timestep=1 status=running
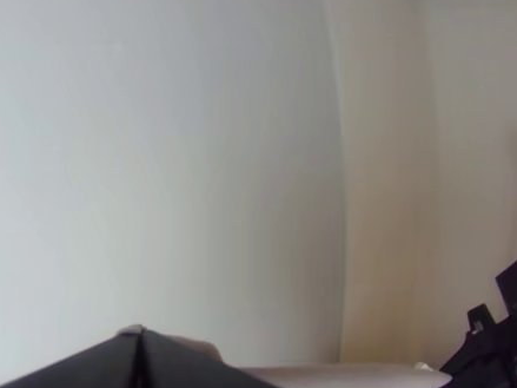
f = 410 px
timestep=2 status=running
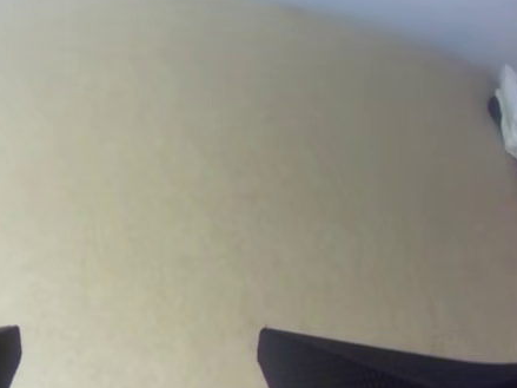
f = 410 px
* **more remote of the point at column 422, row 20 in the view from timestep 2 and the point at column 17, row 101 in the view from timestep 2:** The point at column 422, row 20 in the view from timestep 2.
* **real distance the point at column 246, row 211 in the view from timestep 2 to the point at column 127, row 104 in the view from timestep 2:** 0.141 m.
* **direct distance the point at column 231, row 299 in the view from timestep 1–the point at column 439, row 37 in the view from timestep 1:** 1.595 m.
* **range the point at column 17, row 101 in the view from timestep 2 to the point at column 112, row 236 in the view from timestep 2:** 0.152 m.
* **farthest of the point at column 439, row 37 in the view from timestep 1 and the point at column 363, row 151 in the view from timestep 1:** The point at column 439, row 37 in the view from timestep 1.
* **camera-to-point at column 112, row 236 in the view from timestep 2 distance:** 0.277 m.
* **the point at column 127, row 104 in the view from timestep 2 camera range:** 0.344 m.
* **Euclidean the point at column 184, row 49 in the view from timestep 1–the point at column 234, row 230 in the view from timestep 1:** 0.347 m.
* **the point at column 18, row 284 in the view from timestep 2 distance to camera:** 0.230 m.
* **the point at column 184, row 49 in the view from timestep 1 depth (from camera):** 0.674 m.
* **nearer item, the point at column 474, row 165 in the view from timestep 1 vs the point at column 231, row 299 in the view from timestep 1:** The point at column 231, row 299 in the view from timestep 1.
